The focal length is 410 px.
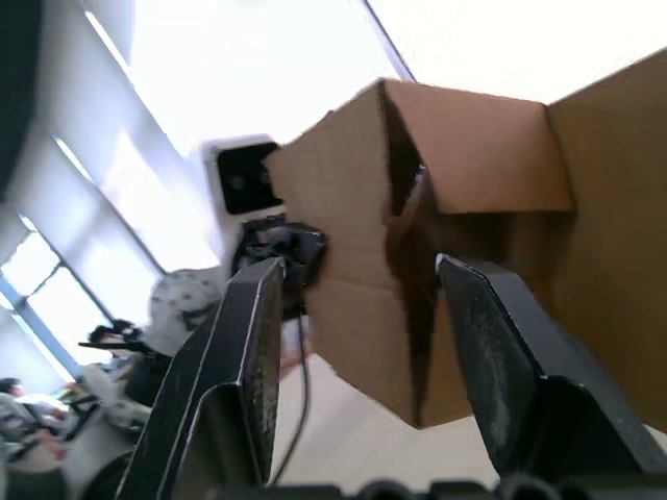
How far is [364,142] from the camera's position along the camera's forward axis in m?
0.106

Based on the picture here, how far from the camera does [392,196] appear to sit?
0.339ft

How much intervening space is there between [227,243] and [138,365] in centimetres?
14.5

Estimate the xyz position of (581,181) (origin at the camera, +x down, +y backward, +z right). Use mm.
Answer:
(-17, -107, 66)

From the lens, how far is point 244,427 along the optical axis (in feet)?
0.203

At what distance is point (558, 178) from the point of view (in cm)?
10.9

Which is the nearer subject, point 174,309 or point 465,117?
point 465,117

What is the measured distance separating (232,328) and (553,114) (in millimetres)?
104

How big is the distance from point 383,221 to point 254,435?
0.197 ft

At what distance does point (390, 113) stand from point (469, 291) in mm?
50

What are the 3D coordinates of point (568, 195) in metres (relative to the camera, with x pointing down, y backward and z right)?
(-0.014, -0.108, 0.064)

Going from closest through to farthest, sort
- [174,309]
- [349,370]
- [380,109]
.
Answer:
[380,109], [349,370], [174,309]

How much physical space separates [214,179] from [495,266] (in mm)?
186

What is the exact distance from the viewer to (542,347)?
0.061 meters

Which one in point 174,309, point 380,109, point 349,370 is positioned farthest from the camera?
point 174,309

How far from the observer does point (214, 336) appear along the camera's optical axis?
0.221ft

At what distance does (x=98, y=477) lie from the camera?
305mm

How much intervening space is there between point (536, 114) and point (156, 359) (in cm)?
30.3

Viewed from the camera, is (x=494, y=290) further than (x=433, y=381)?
No

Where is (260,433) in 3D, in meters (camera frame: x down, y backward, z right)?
(0.031, -0.066, -0.012)

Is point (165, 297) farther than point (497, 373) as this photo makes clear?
Yes

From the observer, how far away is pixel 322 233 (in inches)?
5.46

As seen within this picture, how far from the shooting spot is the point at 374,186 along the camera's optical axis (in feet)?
0.345
